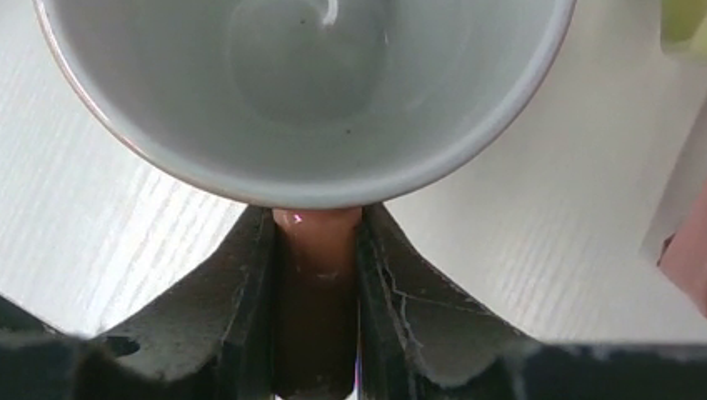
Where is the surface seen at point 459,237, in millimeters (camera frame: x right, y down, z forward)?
(38, 13, 267)

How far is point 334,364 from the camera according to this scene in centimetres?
12.8

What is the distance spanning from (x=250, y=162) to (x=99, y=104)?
0.97 inches

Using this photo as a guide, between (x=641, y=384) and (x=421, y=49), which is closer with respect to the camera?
(x=641, y=384)

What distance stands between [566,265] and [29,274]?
210 mm

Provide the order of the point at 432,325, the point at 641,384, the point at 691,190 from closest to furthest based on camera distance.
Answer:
the point at 641,384 → the point at 432,325 → the point at 691,190

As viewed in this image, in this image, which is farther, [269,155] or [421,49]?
[421,49]

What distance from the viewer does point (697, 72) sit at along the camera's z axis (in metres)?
0.26

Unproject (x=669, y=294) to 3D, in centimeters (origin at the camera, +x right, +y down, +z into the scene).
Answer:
(10.9, 3.2, 25.7)

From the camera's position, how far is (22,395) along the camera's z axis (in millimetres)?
33

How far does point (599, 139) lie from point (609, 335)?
0.226 feet

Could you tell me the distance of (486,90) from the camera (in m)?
0.11

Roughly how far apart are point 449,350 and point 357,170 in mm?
42

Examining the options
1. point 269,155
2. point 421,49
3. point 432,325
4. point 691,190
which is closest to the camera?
point 432,325

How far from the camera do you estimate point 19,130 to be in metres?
0.29

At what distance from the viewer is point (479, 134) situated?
103 mm

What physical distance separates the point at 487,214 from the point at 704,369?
0.764ft

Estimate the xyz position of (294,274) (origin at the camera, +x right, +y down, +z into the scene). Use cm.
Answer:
(-1.0, 1.2, 12.2)

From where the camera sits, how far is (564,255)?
0.858ft

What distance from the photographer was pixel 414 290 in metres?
0.09

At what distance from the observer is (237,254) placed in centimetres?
10.8

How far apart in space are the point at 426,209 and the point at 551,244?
46 mm
